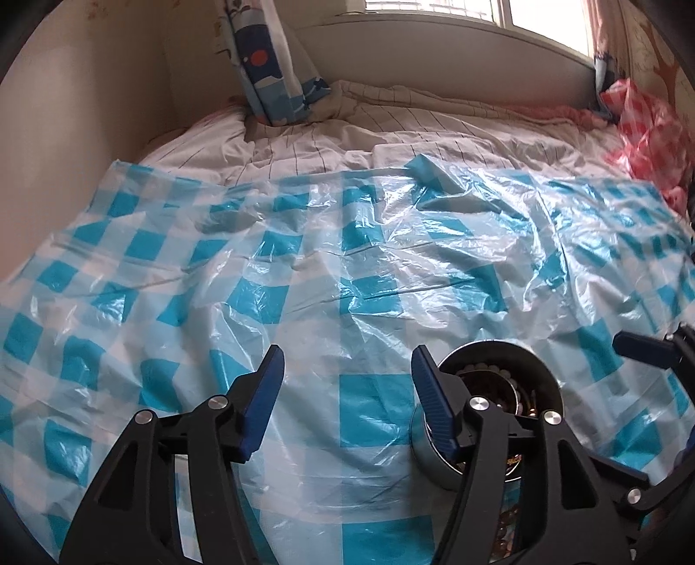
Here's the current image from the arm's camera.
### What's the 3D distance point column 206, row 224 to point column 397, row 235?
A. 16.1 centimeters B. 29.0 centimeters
B

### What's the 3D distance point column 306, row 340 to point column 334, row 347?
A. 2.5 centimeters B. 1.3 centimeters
A

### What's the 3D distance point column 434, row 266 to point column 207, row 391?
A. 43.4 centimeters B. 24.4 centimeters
B

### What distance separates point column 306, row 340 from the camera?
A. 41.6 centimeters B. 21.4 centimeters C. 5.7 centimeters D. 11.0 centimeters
B

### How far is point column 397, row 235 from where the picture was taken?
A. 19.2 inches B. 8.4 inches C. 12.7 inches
C

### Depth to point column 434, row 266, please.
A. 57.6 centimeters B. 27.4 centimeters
B

